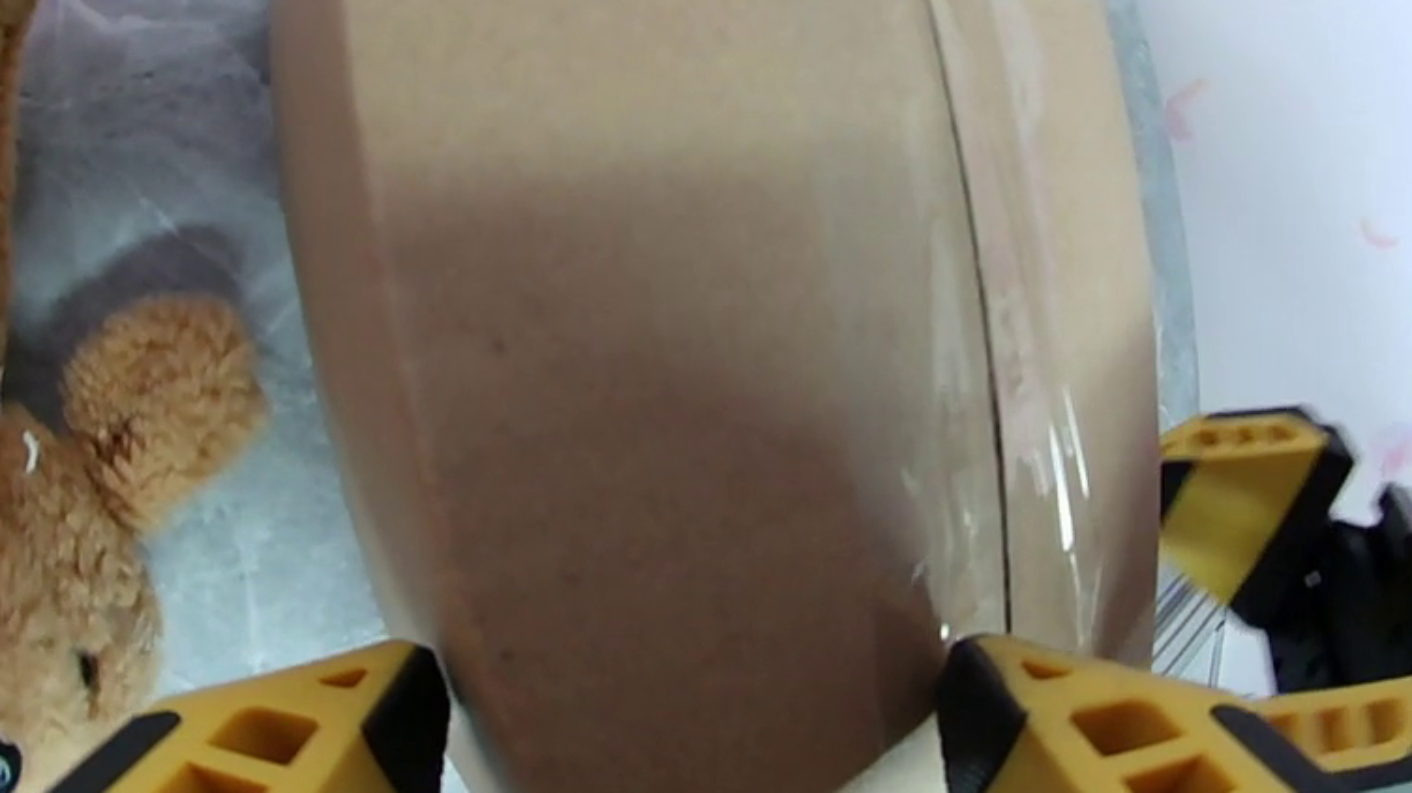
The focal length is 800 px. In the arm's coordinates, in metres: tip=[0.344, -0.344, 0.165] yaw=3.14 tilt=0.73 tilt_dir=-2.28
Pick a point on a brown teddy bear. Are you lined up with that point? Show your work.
Brown teddy bear: at (79, 531)
Going straight down, the gripper lands at: (719, 679)
Offset right in the image: about -0.101 m
Offset up in the image: about -0.002 m
Image right, in the arm's axes = (cos(yaw), sin(yaw)) = (cos(3.14), sin(3.14)) = (-1.000, 0.002)
Image up, in the arm's axes = (-sin(yaw), cos(yaw)) = (-0.002, -1.000)
Move = offset right * image right + offset up * image up = -0.101 * (-1.000, 0.002) + (-0.002) * (-0.002, -1.000) = (0.101, 0.002) m
New position = tip + move = (0.344, -0.344) + (0.101, 0.002) = (0.445, -0.342) m
Distance to move = sqrt(0.101^2 + 0.002^2) = 0.101 m
Lined up (within 0.02 m)? 0.101 >= 0.02, so no
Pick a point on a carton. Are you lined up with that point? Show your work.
Carton: at (679, 231)
Going straight down, the gripper lands at: (719, 679)
Offset right in the image: about -0.014 m
Offset up in the image: about 0.053 m
Image right, in the arm's axes = (cos(yaw), sin(yaw)) = (cos(3.14), sin(3.14)) = (-1.000, 0.002)
Image up, in the arm's axes = (-sin(yaw), cos(yaw)) = (-0.002, -1.000)
Move = offset right * image right + offset up * image up = -0.014 * (-1.000, 0.002) + 0.053 * (-0.002, -1.000) = (0.014, -0.053) m
New position = tip + move = (0.344, -0.344) + (0.014, -0.053) = (0.358, -0.397) m
Distance to move = sqrt(0.014^2 + (-0.053)^2) = 0.055 m
Lined up (within 0.02 m)? 0.055 >= 0.02, so no
